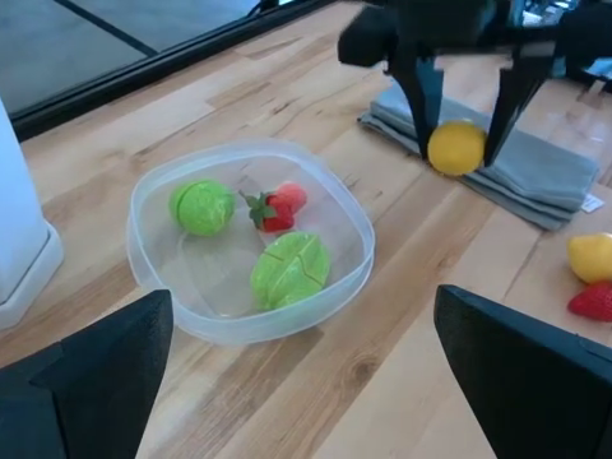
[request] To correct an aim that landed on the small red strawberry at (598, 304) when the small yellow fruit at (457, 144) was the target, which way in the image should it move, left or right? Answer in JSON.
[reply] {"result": "left"}
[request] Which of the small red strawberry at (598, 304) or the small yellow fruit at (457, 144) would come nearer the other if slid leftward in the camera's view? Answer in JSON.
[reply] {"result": "the small red strawberry"}
